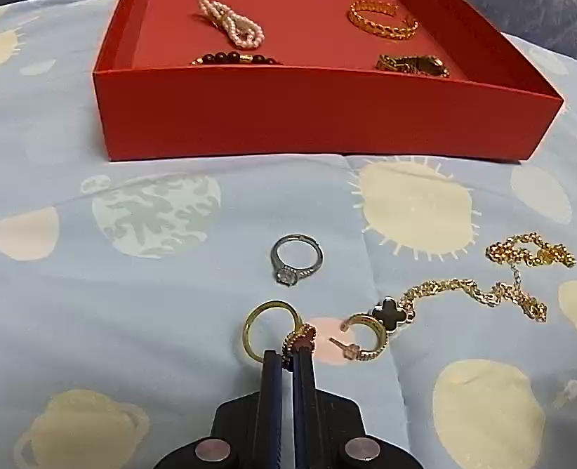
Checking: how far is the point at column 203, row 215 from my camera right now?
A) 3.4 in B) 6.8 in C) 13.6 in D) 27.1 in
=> B
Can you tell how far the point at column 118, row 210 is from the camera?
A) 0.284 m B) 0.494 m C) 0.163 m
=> C
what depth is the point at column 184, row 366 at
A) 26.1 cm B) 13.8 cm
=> B
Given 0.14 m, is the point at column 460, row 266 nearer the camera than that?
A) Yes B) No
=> B
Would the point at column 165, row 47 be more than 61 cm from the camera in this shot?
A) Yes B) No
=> B
